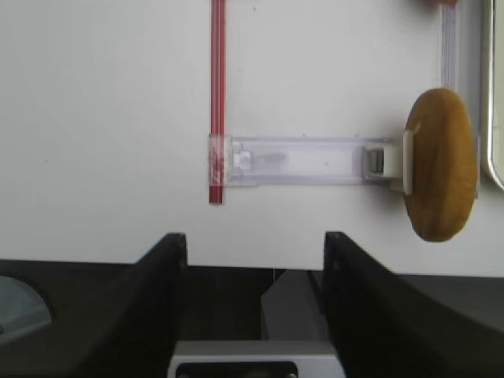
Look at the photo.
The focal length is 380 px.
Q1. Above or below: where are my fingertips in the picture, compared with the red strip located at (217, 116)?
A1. Below

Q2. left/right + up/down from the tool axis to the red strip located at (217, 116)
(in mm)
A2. 25 millimetres to the left and 4 millimetres up

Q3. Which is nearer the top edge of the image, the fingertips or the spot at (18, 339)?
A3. The fingertips

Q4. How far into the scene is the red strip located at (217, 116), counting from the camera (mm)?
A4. Roughly 285 millimetres

